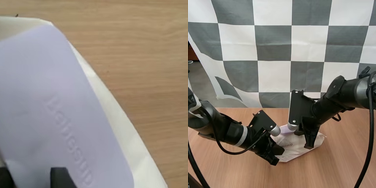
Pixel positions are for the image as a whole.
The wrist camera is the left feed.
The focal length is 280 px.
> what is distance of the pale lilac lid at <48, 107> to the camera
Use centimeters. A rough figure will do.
About 13 cm
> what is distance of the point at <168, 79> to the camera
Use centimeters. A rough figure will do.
About 28 cm
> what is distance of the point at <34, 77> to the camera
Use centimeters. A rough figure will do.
About 13 cm
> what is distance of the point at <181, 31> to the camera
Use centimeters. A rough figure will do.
About 30 cm
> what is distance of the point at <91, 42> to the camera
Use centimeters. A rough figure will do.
About 25 cm
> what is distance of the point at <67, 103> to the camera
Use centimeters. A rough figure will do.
About 14 cm
